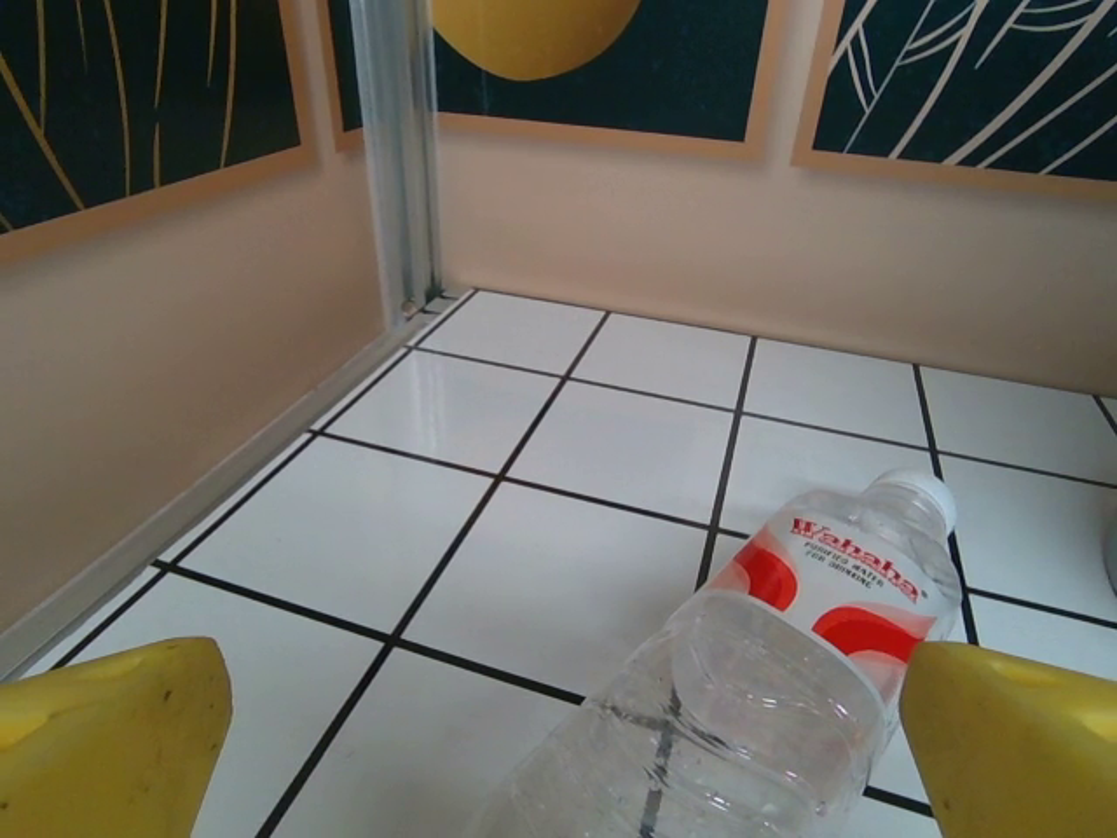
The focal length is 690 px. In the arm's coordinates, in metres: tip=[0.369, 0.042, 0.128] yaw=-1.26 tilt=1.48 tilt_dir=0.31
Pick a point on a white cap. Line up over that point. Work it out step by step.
White cap: pixel (910, 479)
Where the gripper would land: below the image
Gap right in the image ≈ 0.133 m
Gap up in the image ≈ 0.146 m
Image right, in the arm's axes = (cos(yaw), sin(yaw)) = (cos(-1.26), sin(-1.26)) = (0.306, -0.952)
Image up, in the arm's axes = (-sin(yaw), cos(yaw)) = (0.952, 0.306)
Move = gap right × image right + gap up × image up = 0.133 × (0.306, -0.952) + 0.146 × (0.952, 0.306) = (0.180, -0.082) m
New position = tip + move = (0.369, 0.042) + (0.180, -0.082) = (0.549, -0.040) m
Distance to move = √(0.180² + (-0.082)²) = 0.198 m
Already lined up (within 0.02 m)? 0.198 ≥ 0.02, so no
